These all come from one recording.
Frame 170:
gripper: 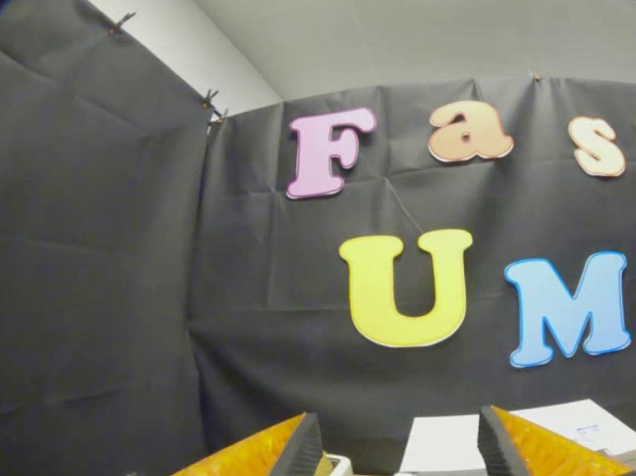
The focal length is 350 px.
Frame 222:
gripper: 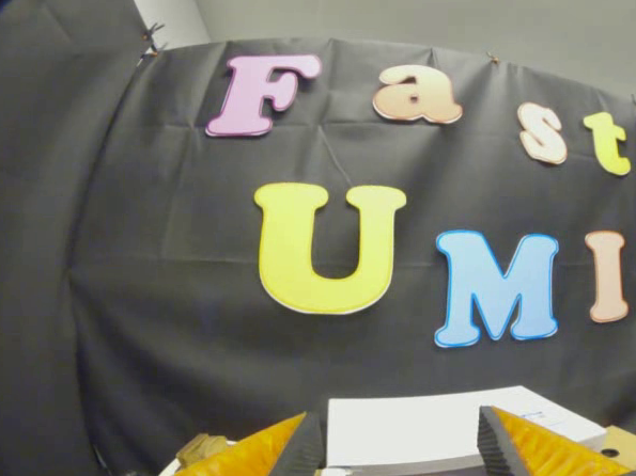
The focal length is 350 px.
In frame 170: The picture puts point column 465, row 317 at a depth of 30.1 in.
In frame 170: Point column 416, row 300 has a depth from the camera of 32.3 in.
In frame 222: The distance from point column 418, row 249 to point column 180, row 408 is 27.9 in.
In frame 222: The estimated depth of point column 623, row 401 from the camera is 23.6 in.
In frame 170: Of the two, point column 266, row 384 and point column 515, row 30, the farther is point column 515, row 30.
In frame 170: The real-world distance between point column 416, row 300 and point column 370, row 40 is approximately 82.2 in.
